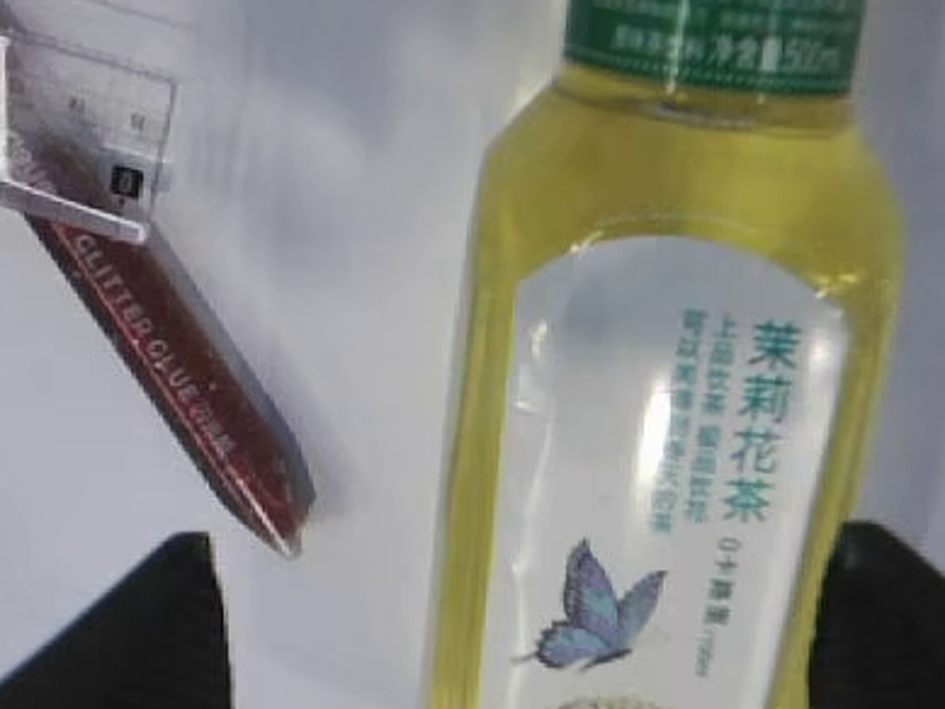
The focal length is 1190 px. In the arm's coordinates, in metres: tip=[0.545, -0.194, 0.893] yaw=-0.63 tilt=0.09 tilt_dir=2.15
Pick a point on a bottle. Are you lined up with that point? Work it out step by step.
Bottle: at (678, 406)
Spot straight below the gripper: (533, 392)
Error right in the picture ≈ 0.019 m
Error up in the picture ≈ 0.000 m
Picture right, in the arm's axes = (cos(yaw), sin(yaw)) = (cos(-0.63), sin(-0.63)) = (0.808, -0.589)
Picture up, in the arm's axes = (-sin(yaw), cos(yaw)) = (0.589, 0.808)
Move = error right · picture right + error up · picture up = 0.019 · (0.808, -0.589) + 0.000 · (0.589, 0.808) = (0.015, -0.011) m
New position = tip + move = (0.545, -0.194) + (0.015, -0.011) = (0.560, -0.205) m
Distance to move = √(0.015² + (-0.011)²) = 0.019 m
Lined up (within 0.02 m)? 0.019 < 0.02, so yes
